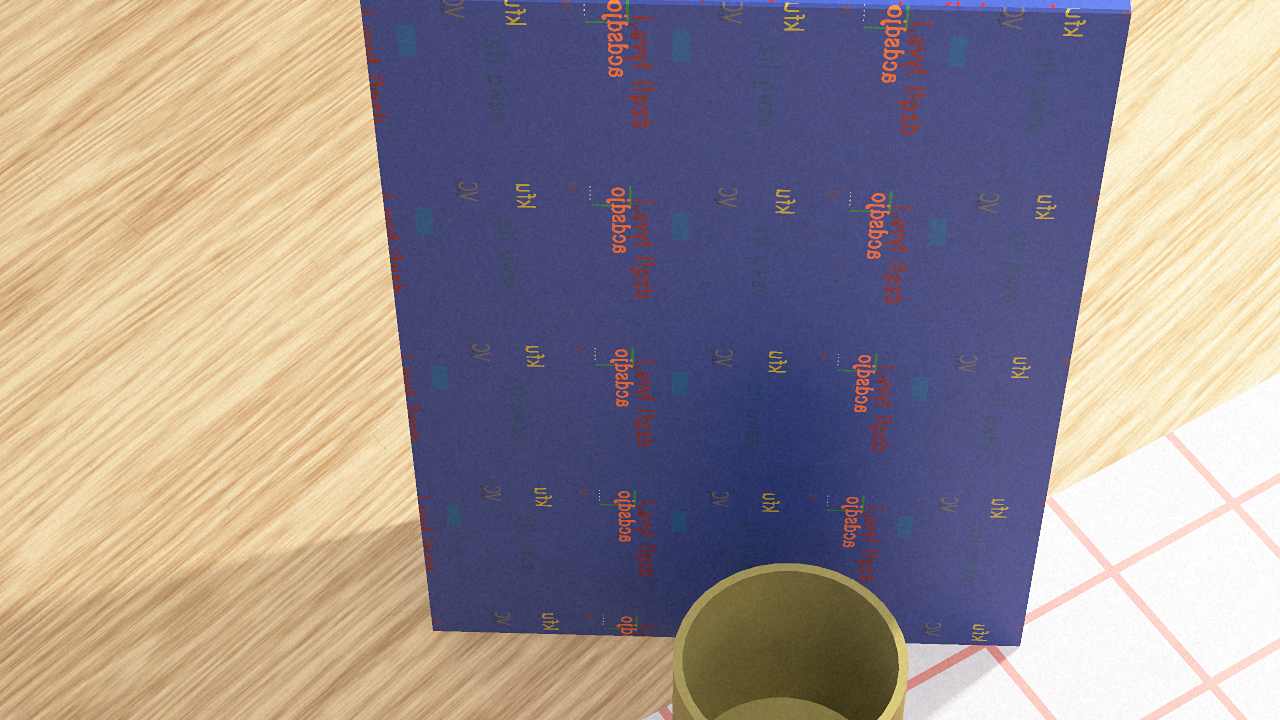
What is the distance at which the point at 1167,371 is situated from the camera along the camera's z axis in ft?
3.50

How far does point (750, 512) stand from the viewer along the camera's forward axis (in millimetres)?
934

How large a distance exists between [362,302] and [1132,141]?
306 millimetres

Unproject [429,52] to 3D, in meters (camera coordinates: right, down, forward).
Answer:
(-0.056, -0.082, 0.774)

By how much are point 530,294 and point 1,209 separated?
13.59 inches

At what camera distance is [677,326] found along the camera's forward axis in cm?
86.1

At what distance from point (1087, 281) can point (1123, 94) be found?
9.9 cm

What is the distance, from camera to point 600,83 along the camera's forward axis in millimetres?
781

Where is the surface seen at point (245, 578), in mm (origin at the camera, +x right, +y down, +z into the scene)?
(-137, 76, 1014)

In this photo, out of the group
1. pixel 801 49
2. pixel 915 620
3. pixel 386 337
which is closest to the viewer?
pixel 801 49

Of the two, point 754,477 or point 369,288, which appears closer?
point 754,477

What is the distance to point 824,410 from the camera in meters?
0.89

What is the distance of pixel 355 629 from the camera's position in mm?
1001

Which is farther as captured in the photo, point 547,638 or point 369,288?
point 369,288

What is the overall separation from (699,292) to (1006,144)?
0.348 feet

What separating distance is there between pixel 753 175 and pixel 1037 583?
0.26 metres

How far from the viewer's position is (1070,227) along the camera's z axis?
0.82 metres

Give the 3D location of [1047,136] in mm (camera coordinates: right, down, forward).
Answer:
(110, -61, 791)

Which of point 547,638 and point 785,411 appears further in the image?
point 547,638

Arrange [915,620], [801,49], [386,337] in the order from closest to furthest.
[801,49]
[915,620]
[386,337]

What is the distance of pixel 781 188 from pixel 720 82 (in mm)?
46

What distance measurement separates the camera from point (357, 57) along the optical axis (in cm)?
116.9

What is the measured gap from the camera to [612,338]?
2.843 feet
